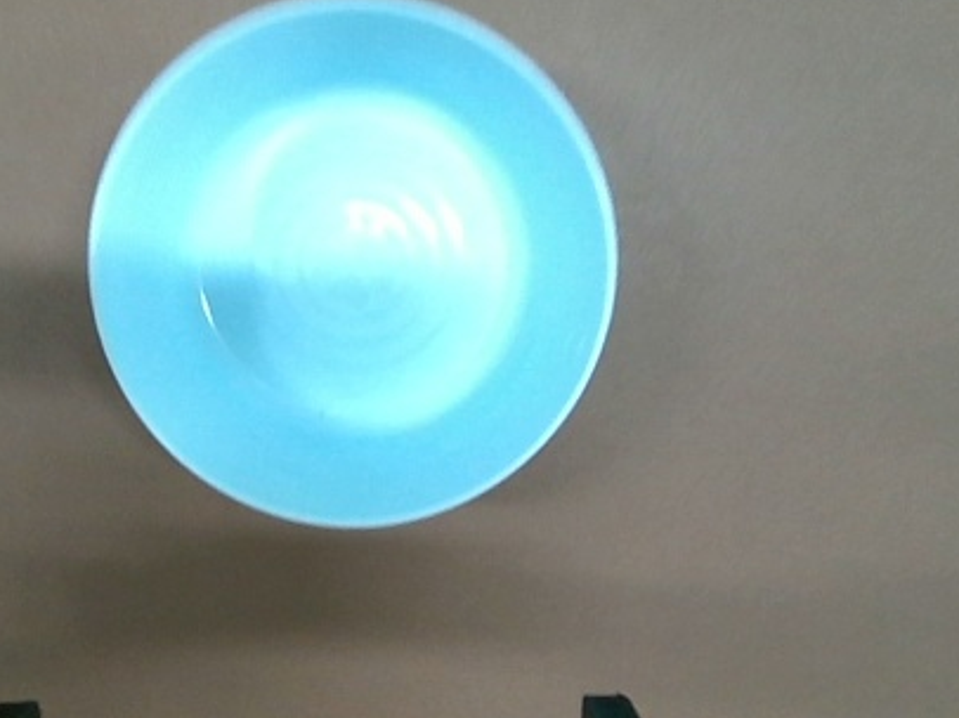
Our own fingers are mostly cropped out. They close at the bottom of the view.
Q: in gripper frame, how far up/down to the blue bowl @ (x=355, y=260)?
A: 8.3 centimetres up
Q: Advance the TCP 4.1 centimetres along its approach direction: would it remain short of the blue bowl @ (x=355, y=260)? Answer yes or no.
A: Yes
